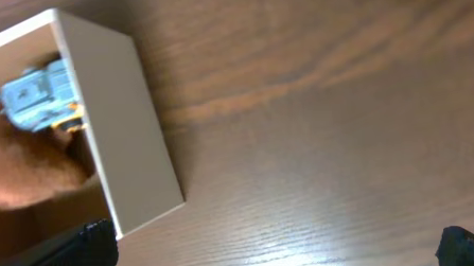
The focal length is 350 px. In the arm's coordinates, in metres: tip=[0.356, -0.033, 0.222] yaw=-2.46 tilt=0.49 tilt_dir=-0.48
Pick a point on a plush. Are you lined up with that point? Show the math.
Plush: at (19, 171)
Spot straight below the gripper: (326, 165)
Offset right in the picture ≈ -0.266 m
Offset up in the picture ≈ -0.007 m
Picture right, in the arm's axes = (cos(yaw), sin(yaw)) = (cos(-2.46), sin(-2.46)) = (-0.777, -0.630)
Picture up, in the arm's axes = (-sin(yaw), cos(yaw)) = (0.630, -0.777)
Move = offset right × picture right + offset up × picture up = -0.266 × (-0.777, -0.630) + (-0.007) × (0.630, -0.777) = (0.202, 0.173) m
Goal = tip + move = (0.356, -0.033) + (0.202, 0.173) = (0.558, 0.140) m
Distance to move = √(0.202² + 0.173²) = 0.266 m
Lined up (within 0.02 m)? 0.266 ≥ 0.02, so no
